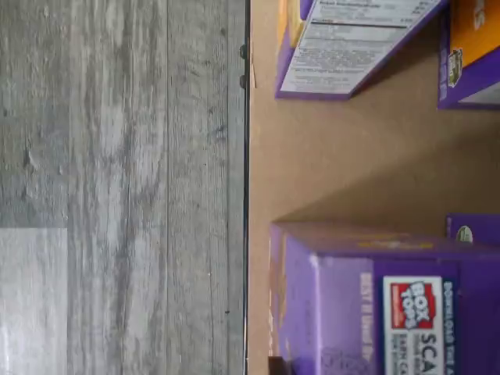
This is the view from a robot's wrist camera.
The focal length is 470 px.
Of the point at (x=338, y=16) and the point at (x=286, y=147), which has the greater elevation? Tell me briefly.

The point at (x=338, y=16) is higher.

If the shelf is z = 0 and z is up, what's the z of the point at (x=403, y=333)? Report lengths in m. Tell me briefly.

It's 0.196 metres up.

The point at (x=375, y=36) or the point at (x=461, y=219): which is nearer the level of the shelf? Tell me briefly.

It's the point at (x=461, y=219).

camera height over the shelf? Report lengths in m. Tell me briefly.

It's 0.304 metres up.

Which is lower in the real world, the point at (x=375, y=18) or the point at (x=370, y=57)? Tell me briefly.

It's the point at (x=370, y=57).

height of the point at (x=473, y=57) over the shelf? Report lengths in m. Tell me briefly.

Its height is 0.045 metres.

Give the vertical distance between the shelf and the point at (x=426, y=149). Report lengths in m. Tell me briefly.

Its height is 0.000 metres.

